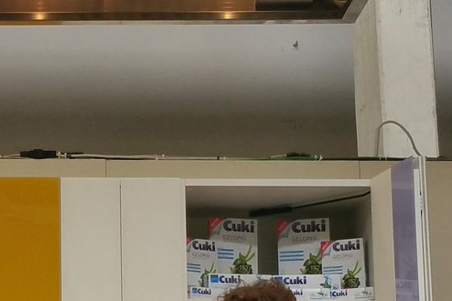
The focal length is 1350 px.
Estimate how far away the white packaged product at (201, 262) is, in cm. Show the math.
Edges: (201, 238), (201, 286)
Physical size ≈ 14.6 cm
Apparent size = 286 - 238 = 48 px
Depth = focal length * physical size / apparent size = 1350 * 14.6 / 48 = 410.6 cm
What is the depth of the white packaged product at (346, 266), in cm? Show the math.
Edges: (343, 238), (344, 289)
Physical size ≈ 15.4 cm
Apparent size = sqrt((344 - 343)^2 + (289 - 238)^2) = 51 px
Depth = focal length * physical size / apparent size = 1350 * 15.4 / 51 = 407.6 cm
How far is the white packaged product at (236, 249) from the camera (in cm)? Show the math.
Edges: (233, 217), (233, 274)
Physical size ≈ 17.7 cm
Apparent size = 274 - 217 = 57 px
Depth = focal length * physical size / apparent size = 1350 * 17.7 / 57 = 419.2 cm
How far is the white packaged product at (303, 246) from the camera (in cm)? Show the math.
Edges: (303, 218), (303, 275)
Physical size ≈ 17.6 cm
Apparent size = 275 - 218 = 57 px
Depth = focal length * physical size / apparent size = 1350 * 17.6 / 57 = 416.8 cm
